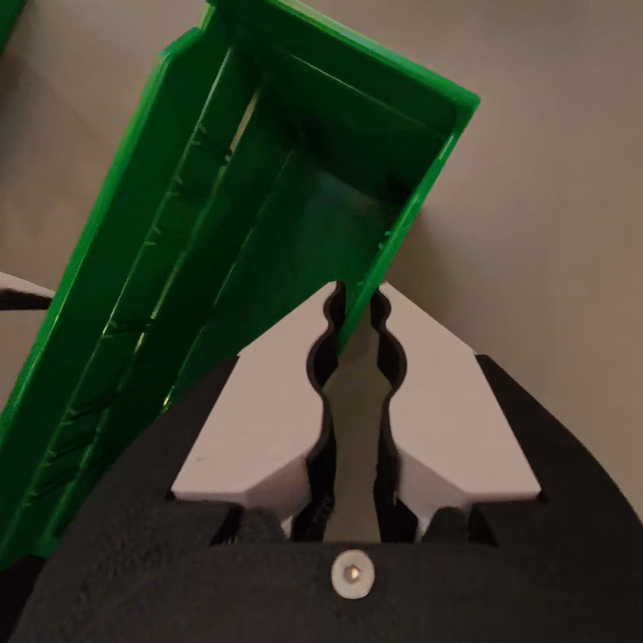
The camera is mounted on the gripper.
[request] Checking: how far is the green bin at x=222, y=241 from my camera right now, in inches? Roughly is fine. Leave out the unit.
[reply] 8
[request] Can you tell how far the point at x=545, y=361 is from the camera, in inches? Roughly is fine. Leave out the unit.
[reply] 7
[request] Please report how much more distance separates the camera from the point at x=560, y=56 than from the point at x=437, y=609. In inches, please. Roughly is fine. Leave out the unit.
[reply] 6
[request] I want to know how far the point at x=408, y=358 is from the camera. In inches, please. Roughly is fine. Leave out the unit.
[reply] 4
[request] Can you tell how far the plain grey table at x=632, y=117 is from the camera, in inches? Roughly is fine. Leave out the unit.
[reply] 7
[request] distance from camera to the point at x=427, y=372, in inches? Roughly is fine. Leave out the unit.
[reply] 3
